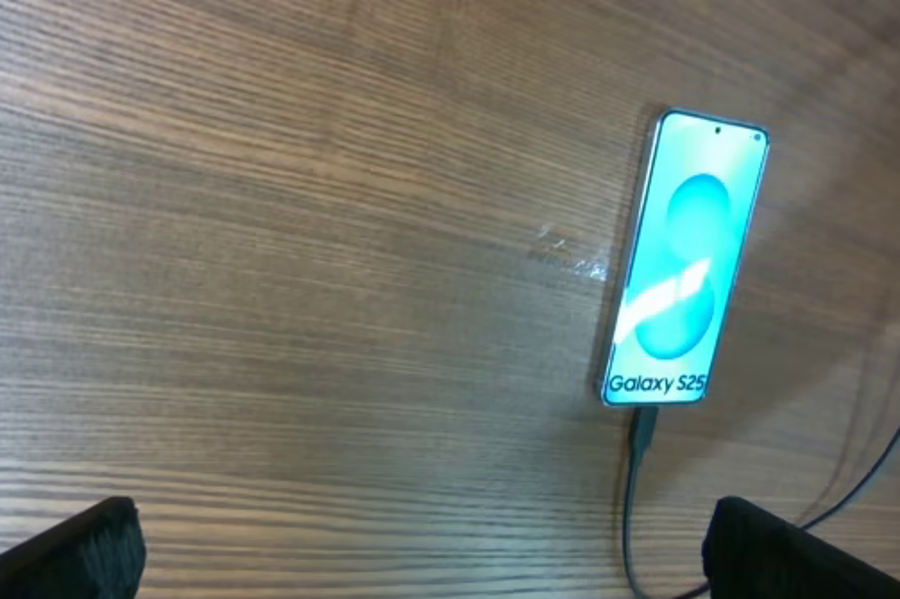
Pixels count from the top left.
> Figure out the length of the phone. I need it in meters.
approximately 0.14 meters
